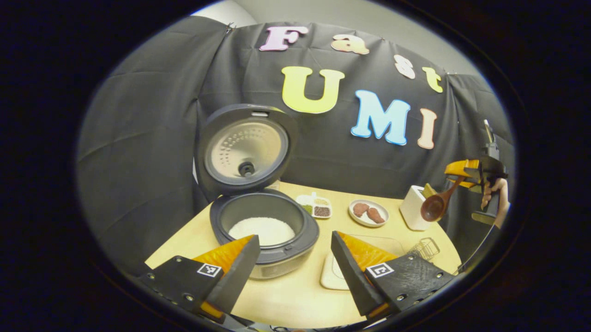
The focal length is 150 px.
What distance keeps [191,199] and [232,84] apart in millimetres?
873

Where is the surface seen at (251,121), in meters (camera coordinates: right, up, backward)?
(-0.089, 0.110, -0.271)

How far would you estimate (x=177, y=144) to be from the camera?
643 millimetres

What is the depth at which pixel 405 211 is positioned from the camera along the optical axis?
23.25 inches

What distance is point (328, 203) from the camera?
677 mm

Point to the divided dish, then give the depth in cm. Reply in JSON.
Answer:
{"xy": [315, 205], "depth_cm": 64.0}

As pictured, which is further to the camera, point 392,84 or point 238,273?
point 392,84

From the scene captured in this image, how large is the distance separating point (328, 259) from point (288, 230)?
0.516 feet

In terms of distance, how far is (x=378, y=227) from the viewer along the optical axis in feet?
1.719

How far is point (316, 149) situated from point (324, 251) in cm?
59.8

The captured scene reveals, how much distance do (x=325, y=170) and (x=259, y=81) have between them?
72.2 cm

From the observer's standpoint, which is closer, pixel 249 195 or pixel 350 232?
pixel 249 195

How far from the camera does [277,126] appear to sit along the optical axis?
310 mm

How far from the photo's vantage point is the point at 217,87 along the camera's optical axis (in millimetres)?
688

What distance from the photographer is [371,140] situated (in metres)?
0.755

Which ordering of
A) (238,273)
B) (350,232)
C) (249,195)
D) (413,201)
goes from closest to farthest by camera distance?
(238,273)
(249,195)
(350,232)
(413,201)

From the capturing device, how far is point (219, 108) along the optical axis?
2.419ft

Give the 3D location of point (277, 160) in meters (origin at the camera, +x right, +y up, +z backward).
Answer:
(-0.052, 0.027, -0.403)
